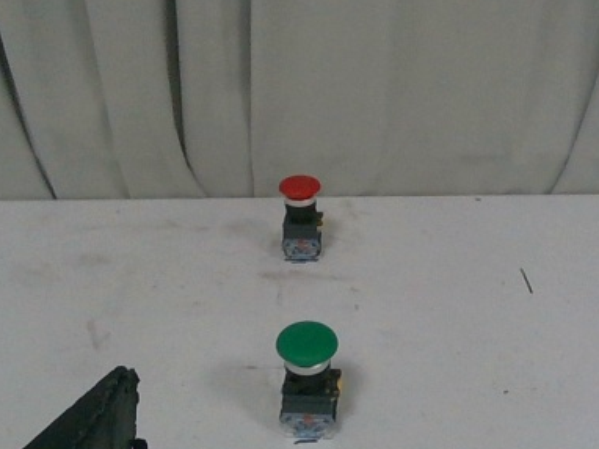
the green-capped button at (308, 343) is the destination; in depth from the camera, the red-capped button at (301, 186) goes closer
In image terms, the vertical direction the green-capped button at (308, 343) must move to reach the red-capped button at (301, 186) is up.
